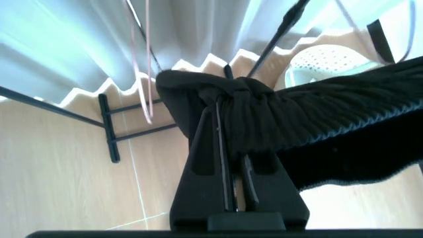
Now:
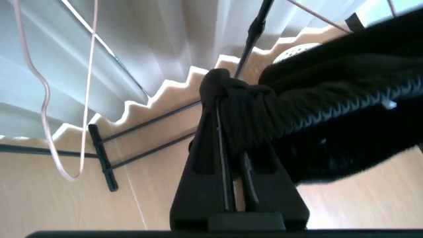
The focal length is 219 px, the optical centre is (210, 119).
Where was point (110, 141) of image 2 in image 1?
[118, 113]
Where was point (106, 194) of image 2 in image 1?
[108, 164]
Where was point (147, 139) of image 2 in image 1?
[155, 117]
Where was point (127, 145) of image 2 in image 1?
[135, 120]
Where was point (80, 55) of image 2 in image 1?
[109, 21]
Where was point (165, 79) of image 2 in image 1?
[181, 59]
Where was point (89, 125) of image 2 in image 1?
[99, 95]
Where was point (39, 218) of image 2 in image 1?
[40, 177]
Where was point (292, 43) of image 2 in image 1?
[311, 44]
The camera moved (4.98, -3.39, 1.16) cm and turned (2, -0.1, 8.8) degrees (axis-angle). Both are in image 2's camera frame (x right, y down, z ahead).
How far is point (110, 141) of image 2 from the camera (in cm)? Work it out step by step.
In image 1: (118, 113)
Lens distortion: small
Corrected for the turn = (118, 113) rotated by (-2, 0.1, -8.8) degrees = (119, 135)
Disparity in x = 119 - 110 = 9 px, too small to triangulate
Depth by eye ≈ 124.6 cm
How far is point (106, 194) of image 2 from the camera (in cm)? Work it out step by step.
In image 1: (108, 164)
Lens distortion: small
Corrected for the turn = (108, 164) rotated by (-2, 0.1, -8.8) degrees = (116, 187)
Disparity in x = 116 - 106 = 10 px
Pixels from centre = 116 - 210 = -94 px
Depth = (focal length × move right - pixels from centre × move ahead) / disparity = (219 × 4.98 - (-94) × 1.16) / 10 = (1090.62 - (-109.04)) / 10 = 1199.66 / 10 = 120.0 cm
